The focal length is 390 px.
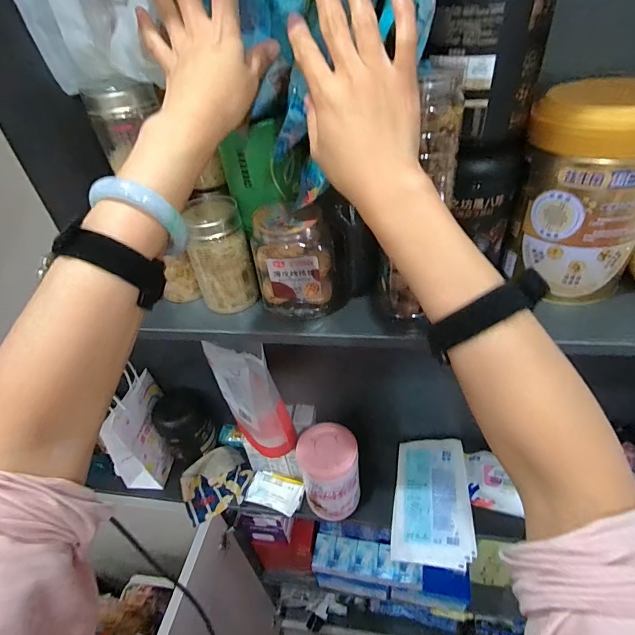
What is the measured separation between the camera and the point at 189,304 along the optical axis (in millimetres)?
494

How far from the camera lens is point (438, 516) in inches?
27.31

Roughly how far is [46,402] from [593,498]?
11.77 inches

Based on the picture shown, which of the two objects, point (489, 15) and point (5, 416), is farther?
point (489, 15)

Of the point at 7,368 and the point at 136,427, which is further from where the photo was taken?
the point at 136,427

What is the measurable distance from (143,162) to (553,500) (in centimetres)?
33.3

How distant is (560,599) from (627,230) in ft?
1.12

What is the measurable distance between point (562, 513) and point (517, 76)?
13.07 inches

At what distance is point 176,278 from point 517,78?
0.41m

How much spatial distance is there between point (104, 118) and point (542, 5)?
0.39 metres

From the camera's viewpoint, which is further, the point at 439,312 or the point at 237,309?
the point at 237,309

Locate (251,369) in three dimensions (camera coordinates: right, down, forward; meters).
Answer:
(-0.097, 0.076, 0.572)

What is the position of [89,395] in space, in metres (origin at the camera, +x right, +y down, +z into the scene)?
(-0.136, 0.046, 0.234)

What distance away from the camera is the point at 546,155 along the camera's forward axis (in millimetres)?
371

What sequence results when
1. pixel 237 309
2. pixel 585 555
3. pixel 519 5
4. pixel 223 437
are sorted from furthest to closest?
pixel 223 437
pixel 237 309
pixel 519 5
pixel 585 555

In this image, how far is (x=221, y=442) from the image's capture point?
0.85 meters

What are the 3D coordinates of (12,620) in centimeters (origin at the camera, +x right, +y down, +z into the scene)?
(-13.7, 13.6, 17.5)

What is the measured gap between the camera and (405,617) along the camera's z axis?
1261mm

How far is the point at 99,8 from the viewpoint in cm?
34.0

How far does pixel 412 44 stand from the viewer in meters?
0.26

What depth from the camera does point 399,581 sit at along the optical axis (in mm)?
934

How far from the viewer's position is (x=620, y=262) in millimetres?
398

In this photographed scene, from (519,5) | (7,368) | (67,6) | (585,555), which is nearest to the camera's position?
(585,555)
